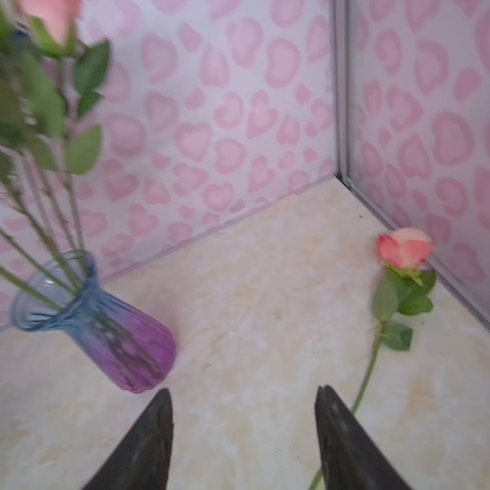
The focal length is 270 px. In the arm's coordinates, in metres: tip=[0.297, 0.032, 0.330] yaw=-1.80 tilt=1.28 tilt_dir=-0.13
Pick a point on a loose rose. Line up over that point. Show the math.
Loose rose: at (405, 250)
Spot straight below the gripper: below the picture
Gap right in the picture ≈ 0.179 m
Gap up in the picture ≈ 0.254 m
Picture right, in the arm's axes = (cos(yaw), sin(yaw)) = (cos(-1.80), sin(-1.80)) = (-0.227, -0.974)
Picture up, in the arm's axes = (-sin(yaw), cos(yaw)) = (0.974, -0.227)
Move = gap right × picture right + gap up × picture up = 0.179 × (-0.227, -0.974) + 0.254 × (0.974, -0.227) = (0.207, -0.232) m
New position = tip + move = (0.297, 0.032) + (0.207, -0.232) = (0.504, -0.200) m
Length of the move = √(0.207² + (-0.232)²) = 0.311 m
Already lined up (within 0.02 m)? 0.311 ≥ 0.02, so no
